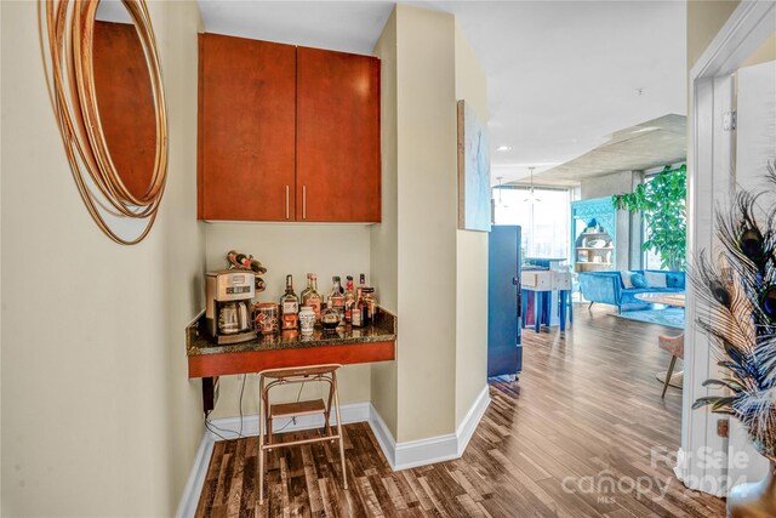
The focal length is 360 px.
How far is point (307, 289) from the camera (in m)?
2.486
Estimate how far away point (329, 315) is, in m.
2.297
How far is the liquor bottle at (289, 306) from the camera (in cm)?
230.1
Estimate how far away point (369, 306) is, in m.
2.406
